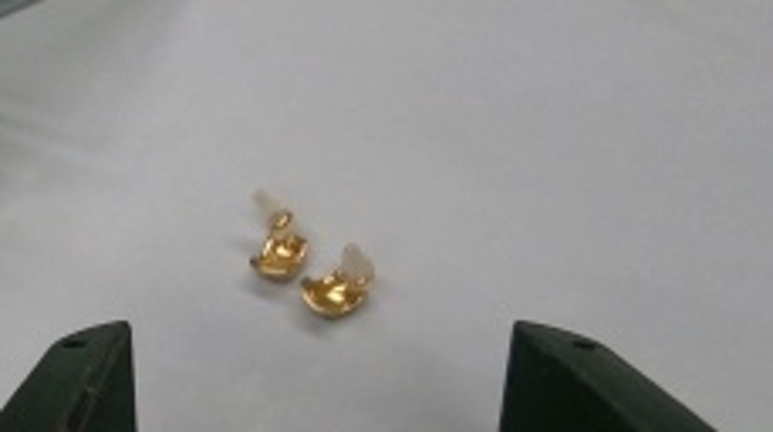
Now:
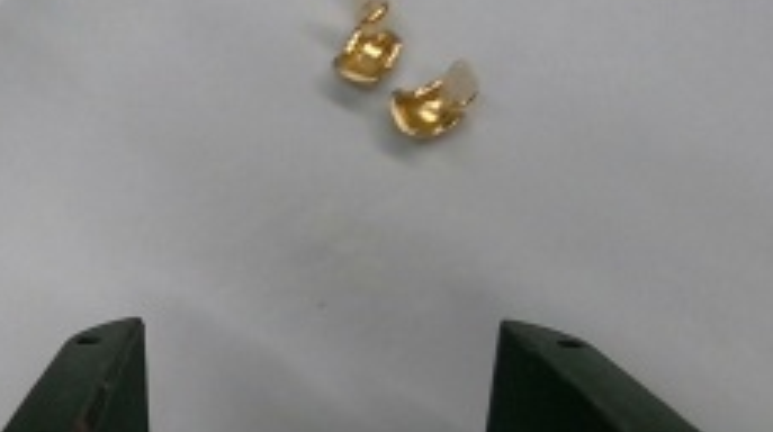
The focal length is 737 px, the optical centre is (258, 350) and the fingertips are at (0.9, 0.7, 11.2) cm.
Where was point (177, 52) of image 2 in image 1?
[119, 267]
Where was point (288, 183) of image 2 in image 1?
[216, 363]
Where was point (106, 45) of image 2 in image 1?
[61, 268]
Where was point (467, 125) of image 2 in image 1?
[370, 301]
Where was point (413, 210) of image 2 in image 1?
[331, 376]
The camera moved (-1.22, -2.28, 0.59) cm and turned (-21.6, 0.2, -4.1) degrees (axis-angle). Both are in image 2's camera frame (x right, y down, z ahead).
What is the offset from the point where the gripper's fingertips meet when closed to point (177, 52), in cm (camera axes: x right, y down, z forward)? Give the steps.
Match in image 1: (119, 267)
Lens distortion: small
Corrected for the turn = (119, 267) rotated by (21.6, -0.2, 4.1) degrees = (116, -54)
Disparity in y = -54 - 52 = -106 px
Pixels from centre = -54 - 350 = -404 px
Depth = (focal length * move down - pixels from centre * move ahead) / disparity = (737 * (-2.28) - (-404) * 0.59) / (-106) = (-1680.36 - (-238.36)) / (-106) = -1442 / (-106) = 13.6 cm
Right of the camera = (x - centre x) * depth / focal length = (177 - 258) * 13.6 / 737 = -1.5 cm
Down from the camera = (y - centre y) * depth / focal length = (52 - 350) * 13.6 / 737 = -5.5 cm
Offset = (right, down, depth) - fingertips = (-1.5, -5.5, 13.6) - (0.9, 0.7, 11.2) = (-2.4, -6.2, 2.4) cm
Between the fingers? no
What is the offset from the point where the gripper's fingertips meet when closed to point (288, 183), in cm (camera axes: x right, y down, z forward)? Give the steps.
Match in image 1: (216, 363)
Lens distortion: small
Corrected for the turn = (216, 363) rotated by (21.6, -0.2, 4.1) degrees = (220, 70)
Disparity in y = 70 - 183 = -113 px
Pixels from centre = 70 - 350 = -280 px
Depth = (focal length * move down - pixels from centre * move ahead) / disparity = (737 * (-2.28) - (-280) * 0.59) / (-113) = (-1680.36 - (-165.2)) / (-113) = -1515.16 / (-113) = 13.4 cm
Right of the camera = (x - centre x) * depth / focal length = (288 - 258) * 13.4 / 737 = 0.5 cm
Down from the camera = (y - centre y) * depth / focal length = (183 - 350) * 13.4 / 737 = -3.0 cm
Offset = (right, down, depth) - fingertips = (0.5, -3.0, 13.4) - (0.9, 0.7, 11.2) = (-0.4, -3.7, 2.2) cm
Between the fingers? no
